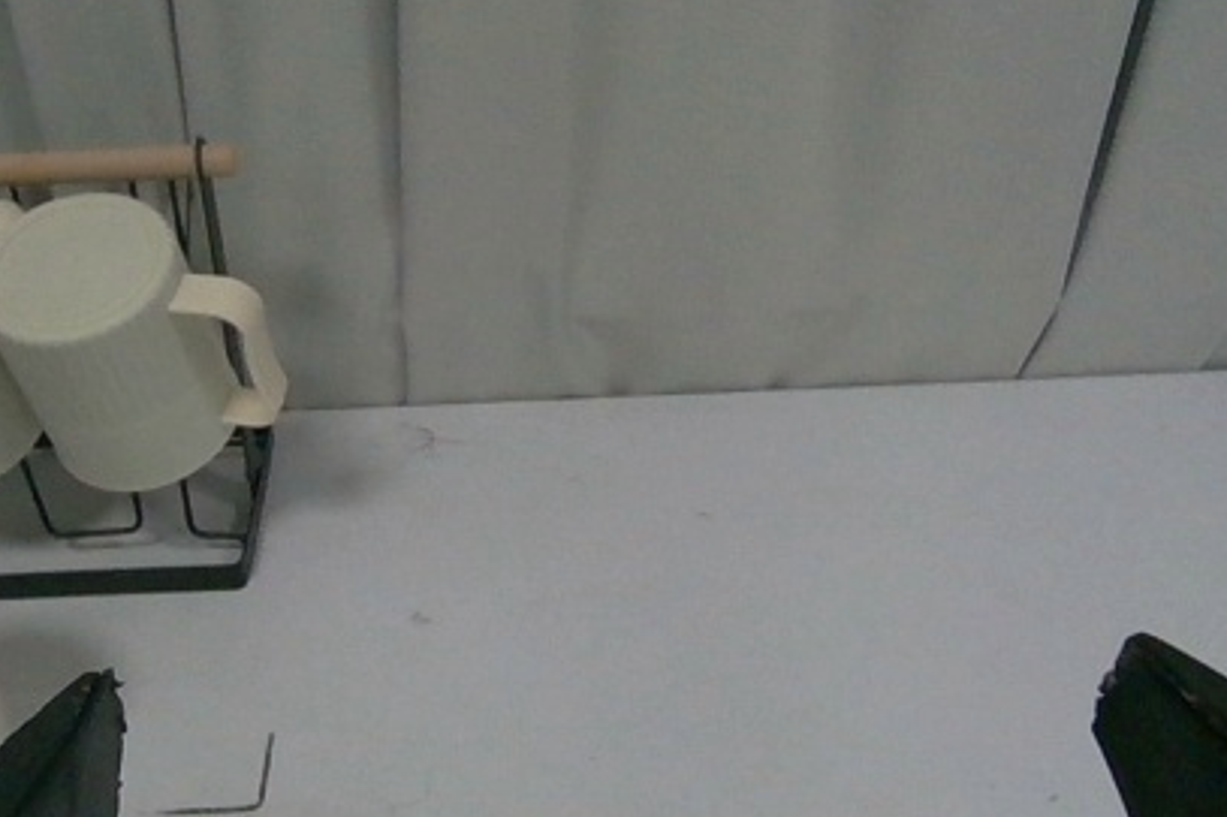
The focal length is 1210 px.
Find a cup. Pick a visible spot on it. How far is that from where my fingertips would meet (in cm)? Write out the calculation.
Where the fingertips would meet: pixel (559, 679), depth ≈ 10.0 cm
Cup: pixel (97, 318), depth ≈ 42.7 cm
Forward = object depth − fingertip depth = 42.7 − 10.0 = 32.7 cm
Right of the fingertips ≈ -13.9 cm
Down from the fingertips ≈ -5.5 cm
Straight-line distance = √(forward² + right² + down²) = √(32.7² + (-13.9)² + (-5.5)²) = 36.0 cm
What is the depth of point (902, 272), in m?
0.612
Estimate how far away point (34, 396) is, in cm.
45.6
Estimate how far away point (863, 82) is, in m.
0.546
